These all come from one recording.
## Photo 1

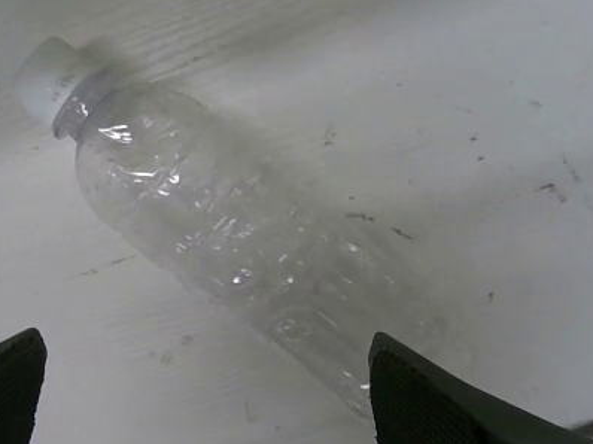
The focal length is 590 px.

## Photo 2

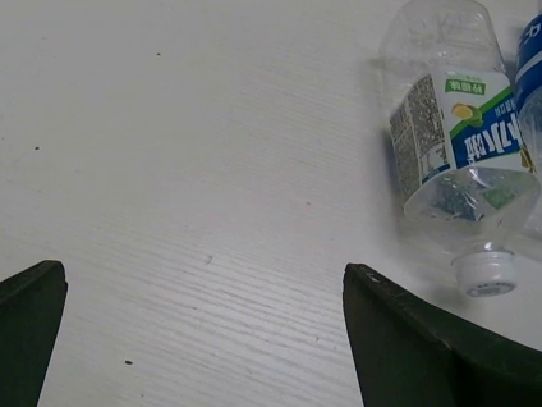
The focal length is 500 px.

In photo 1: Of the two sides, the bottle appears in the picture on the left.
